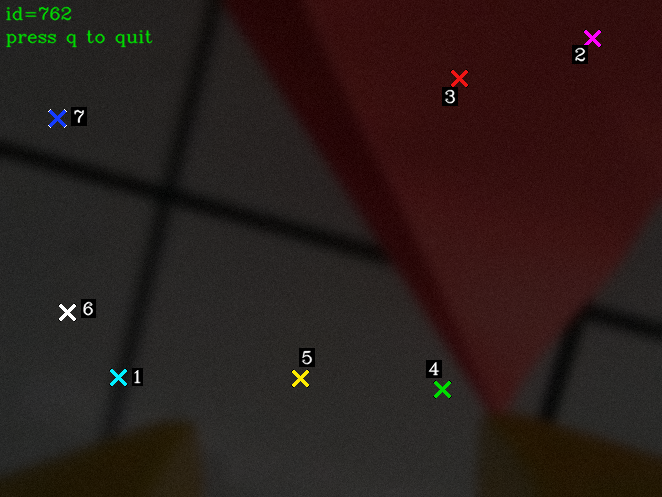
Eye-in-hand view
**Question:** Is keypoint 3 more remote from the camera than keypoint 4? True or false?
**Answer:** false

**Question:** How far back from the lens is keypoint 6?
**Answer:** Roughly 16.7 cm.

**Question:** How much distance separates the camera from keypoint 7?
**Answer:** 16.2 cm or so.

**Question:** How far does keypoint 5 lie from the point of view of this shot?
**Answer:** Approximately 16.4 cm.

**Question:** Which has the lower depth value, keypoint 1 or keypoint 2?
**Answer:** Looks like keypoint 2.

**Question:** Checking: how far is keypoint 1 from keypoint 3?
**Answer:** About 10.9 cm, straight-line.

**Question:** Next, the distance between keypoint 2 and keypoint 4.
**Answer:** About 8.5 cm, straight-line.

